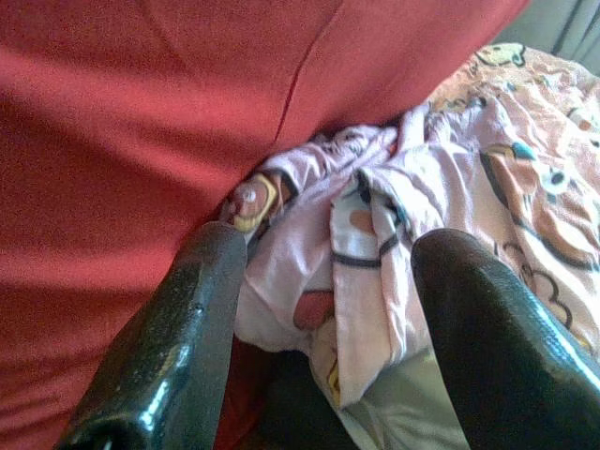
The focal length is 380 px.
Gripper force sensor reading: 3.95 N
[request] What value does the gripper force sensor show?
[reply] 3.95 N
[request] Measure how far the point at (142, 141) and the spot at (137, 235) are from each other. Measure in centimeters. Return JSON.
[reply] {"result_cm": 8.2}
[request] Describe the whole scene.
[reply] A gripper is reaching toward a crumpled, pale pink fabric printed with cartoon-style patterns. A large piece of plain red fabric fills the left and upper part of the view. More printed fabric lies on the right, with a greyish surface in the top right corner.
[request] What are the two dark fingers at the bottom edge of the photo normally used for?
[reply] They are used to grip and pick up objects.
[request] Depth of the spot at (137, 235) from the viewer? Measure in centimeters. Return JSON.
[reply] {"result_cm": 22.8}
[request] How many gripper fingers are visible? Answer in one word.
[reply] Two
